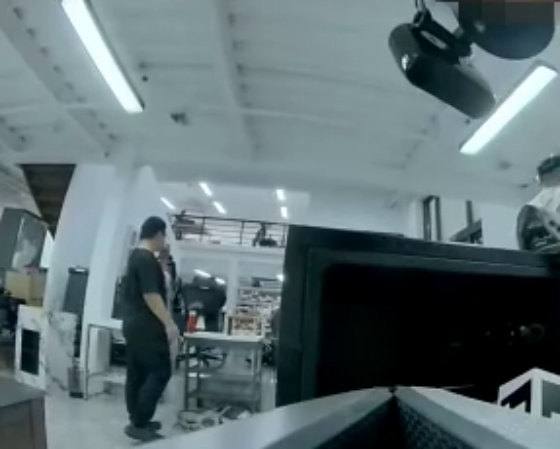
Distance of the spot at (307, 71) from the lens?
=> Around 7.6ft.
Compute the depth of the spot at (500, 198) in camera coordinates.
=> Its depth is about 10.5ft.
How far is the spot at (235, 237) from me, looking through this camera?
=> 17.0ft, roughly.
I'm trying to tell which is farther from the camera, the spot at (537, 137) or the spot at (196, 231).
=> The spot at (196, 231), by depth.
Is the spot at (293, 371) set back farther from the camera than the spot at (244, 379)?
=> No
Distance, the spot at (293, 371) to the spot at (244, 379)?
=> 10.2ft
